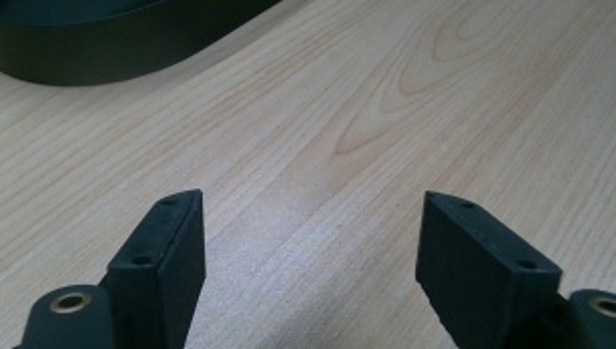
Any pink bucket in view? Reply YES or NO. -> NO.
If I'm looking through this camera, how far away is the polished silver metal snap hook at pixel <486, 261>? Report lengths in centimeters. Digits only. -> No polished silver metal snap hook in this image.
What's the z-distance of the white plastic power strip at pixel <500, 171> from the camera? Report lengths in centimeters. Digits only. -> Not in frame.
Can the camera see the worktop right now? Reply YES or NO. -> YES.
